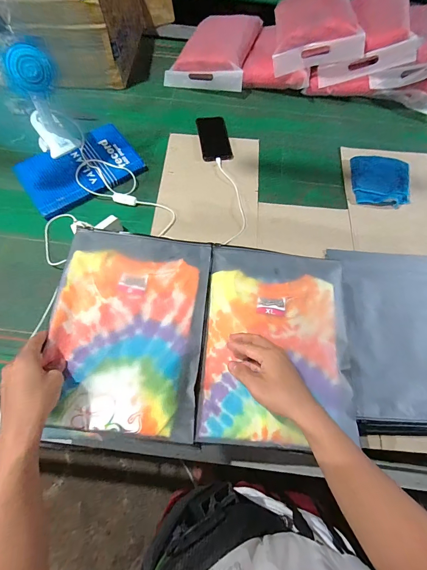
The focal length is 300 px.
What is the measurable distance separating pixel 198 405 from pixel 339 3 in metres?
1.076

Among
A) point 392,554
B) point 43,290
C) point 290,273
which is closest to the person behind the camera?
point 392,554

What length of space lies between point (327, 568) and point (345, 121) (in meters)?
1.040

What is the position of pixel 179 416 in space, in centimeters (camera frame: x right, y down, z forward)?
(-5.1, 19.5, 44.6)

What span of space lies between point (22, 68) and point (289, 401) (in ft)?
2.418

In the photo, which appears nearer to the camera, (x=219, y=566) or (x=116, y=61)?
(x=219, y=566)

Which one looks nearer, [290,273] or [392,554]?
[392,554]

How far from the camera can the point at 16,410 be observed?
360 millimetres

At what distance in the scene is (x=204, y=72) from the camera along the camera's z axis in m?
0.881

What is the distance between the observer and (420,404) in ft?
1.855

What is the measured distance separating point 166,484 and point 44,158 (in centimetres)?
130.1

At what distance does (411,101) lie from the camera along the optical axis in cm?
88.7

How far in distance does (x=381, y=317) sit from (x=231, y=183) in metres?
0.478

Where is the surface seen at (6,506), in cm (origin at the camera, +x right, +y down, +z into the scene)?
(-22.3, 23.9, 32.3)

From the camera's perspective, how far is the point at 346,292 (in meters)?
0.671

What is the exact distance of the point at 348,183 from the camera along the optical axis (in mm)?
791

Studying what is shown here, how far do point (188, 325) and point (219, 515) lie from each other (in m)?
0.267

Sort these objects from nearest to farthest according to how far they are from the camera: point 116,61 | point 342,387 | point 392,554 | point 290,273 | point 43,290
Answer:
point 392,554 < point 342,387 < point 290,273 < point 43,290 < point 116,61

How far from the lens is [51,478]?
1.310 metres

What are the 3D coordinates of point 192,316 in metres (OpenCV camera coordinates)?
(-0.036, 0.054, 0.520)

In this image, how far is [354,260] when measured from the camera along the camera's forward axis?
698mm

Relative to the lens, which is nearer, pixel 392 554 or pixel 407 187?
pixel 392 554

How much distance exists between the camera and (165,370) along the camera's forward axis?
0.469 meters
